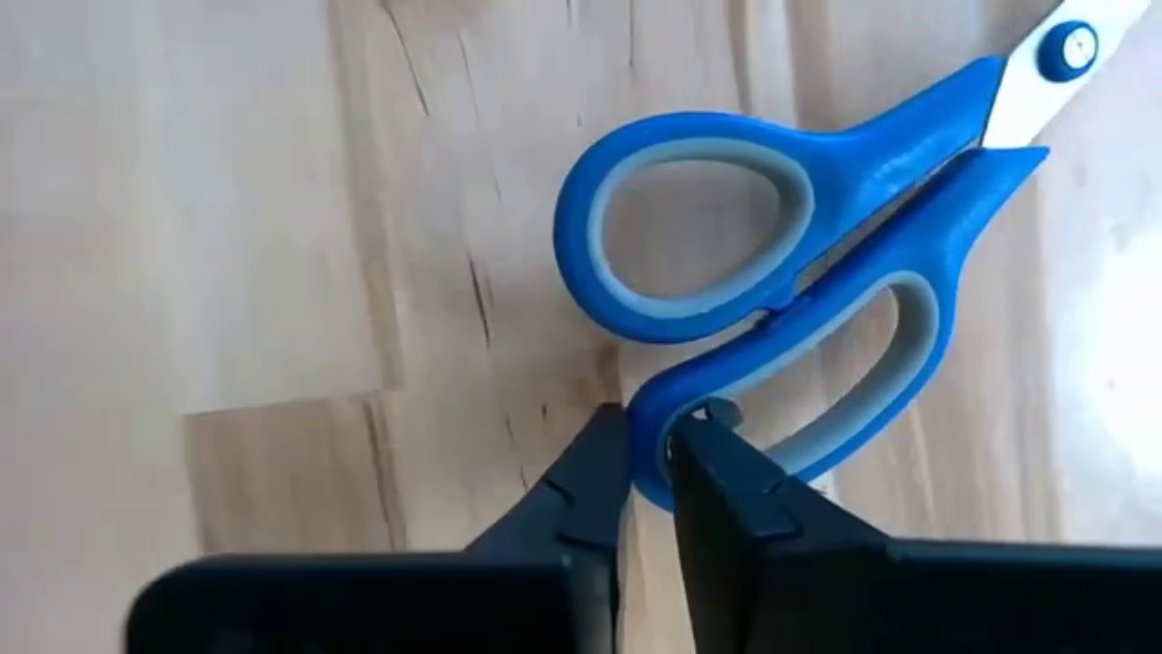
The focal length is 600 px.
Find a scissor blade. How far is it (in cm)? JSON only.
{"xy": [1030, 97], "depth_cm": 10.8}
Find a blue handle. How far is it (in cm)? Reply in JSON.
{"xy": [910, 257], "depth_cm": 10.6}
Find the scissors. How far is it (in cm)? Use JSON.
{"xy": [946, 144], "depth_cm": 10.6}
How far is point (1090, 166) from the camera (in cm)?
12.8
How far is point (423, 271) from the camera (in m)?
0.12
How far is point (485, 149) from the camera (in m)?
0.12
